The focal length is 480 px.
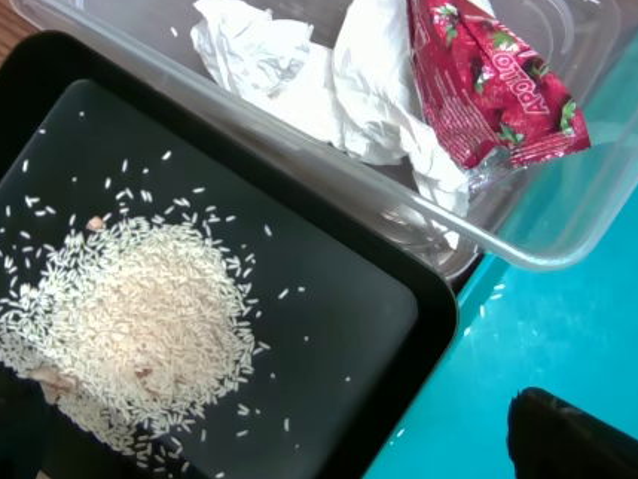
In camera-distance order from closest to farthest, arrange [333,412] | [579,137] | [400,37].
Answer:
[579,137] < [400,37] < [333,412]

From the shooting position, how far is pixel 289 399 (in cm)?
26.5

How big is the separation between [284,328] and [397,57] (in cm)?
15.3

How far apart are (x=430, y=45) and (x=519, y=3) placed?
92 millimetres

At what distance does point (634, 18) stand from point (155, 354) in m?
0.322

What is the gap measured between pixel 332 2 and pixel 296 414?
0.237 m

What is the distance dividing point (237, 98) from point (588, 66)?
0.194 metres

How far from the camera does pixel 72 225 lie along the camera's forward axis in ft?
0.896

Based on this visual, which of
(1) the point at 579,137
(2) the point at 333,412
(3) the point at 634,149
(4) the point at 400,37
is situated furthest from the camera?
(2) the point at 333,412

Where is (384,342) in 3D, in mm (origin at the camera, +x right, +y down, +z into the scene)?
(35, 57, 268)

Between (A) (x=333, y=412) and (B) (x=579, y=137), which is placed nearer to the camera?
(B) (x=579, y=137)

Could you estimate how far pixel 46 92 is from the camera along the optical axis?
27.3 centimetres

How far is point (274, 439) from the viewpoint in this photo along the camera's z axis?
26.3cm

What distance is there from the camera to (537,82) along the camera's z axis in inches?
8.27

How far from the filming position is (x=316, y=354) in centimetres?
26.7

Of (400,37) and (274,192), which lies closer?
(400,37)

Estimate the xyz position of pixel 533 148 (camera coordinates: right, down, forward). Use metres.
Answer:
(0.089, -0.038, 0.208)

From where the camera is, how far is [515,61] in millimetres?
213

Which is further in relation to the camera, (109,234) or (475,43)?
(109,234)

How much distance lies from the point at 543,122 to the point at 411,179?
0.215ft

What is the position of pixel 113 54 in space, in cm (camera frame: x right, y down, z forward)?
(-11.3, -10.2, 25.6)

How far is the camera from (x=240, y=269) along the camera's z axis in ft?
0.888

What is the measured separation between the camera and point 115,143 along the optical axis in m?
0.278
